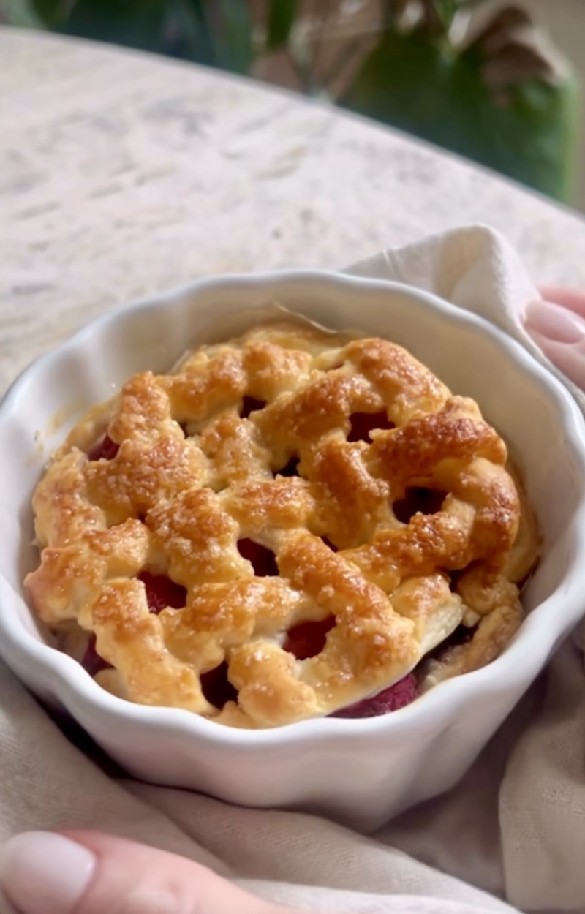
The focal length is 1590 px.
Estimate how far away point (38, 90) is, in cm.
64.0
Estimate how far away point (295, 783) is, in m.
0.362
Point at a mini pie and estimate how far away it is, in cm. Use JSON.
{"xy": [281, 533], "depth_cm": 38.8}
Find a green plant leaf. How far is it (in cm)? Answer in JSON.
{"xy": [472, 110], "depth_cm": 80.7}
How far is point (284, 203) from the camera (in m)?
0.584
